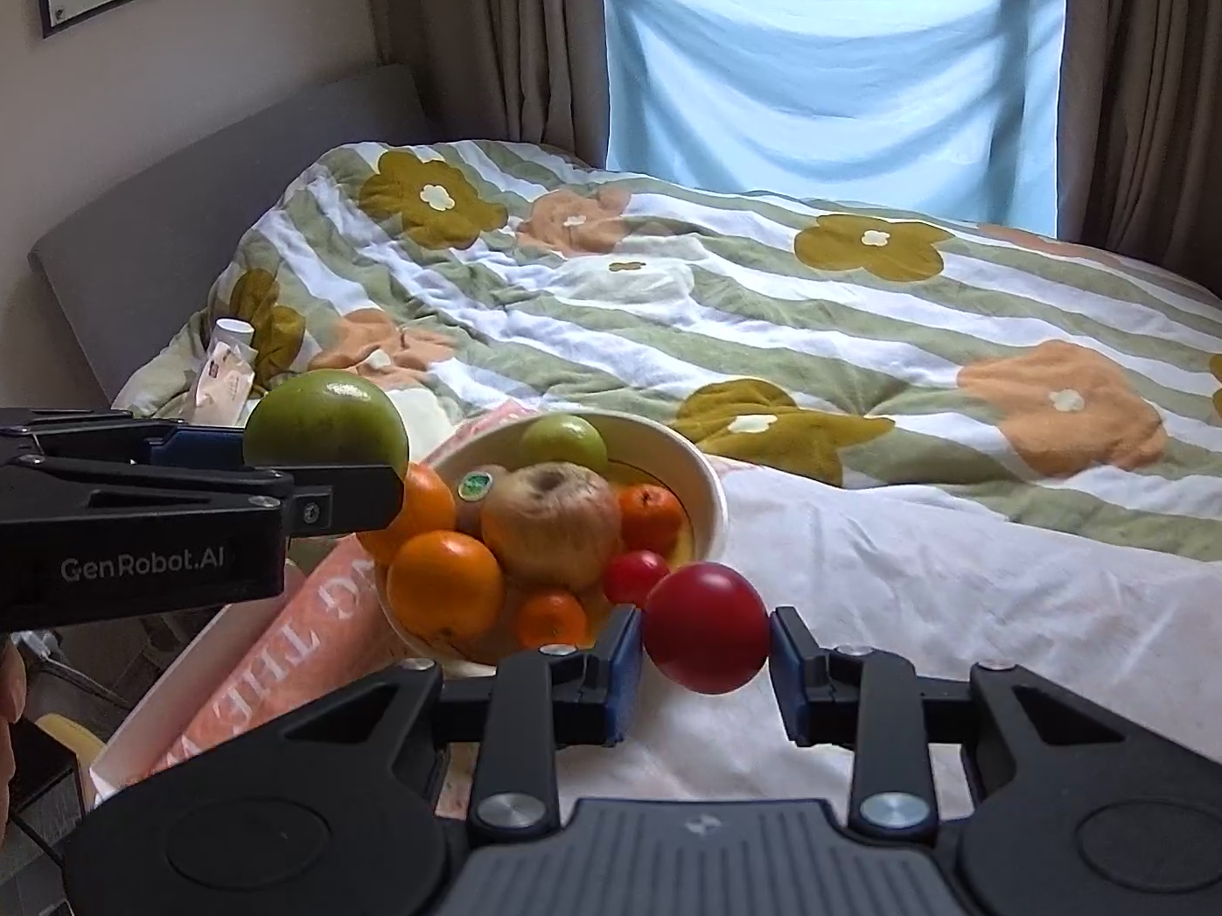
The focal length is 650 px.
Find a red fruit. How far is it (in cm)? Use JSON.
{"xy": [708, 627], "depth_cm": 13.6}
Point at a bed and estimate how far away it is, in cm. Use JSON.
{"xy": [955, 542], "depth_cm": 36.7}
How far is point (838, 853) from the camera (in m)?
0.05
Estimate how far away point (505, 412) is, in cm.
48.3
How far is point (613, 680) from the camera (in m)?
0.10
